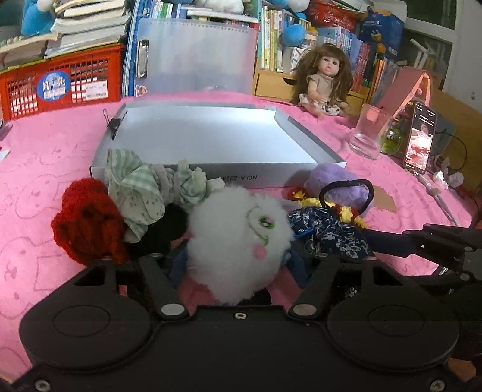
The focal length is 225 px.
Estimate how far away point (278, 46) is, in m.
0.617
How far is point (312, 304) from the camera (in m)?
0.061
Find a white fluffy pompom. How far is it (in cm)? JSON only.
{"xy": [237, 238], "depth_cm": 13.4}
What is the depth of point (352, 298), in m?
0.060
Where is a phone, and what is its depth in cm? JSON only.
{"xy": [420, 138], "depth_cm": 39.3}
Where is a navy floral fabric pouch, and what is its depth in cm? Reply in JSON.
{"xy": [328, 235], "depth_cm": 16.8}
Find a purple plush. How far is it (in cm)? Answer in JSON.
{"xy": [324, 177], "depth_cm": 20.8}
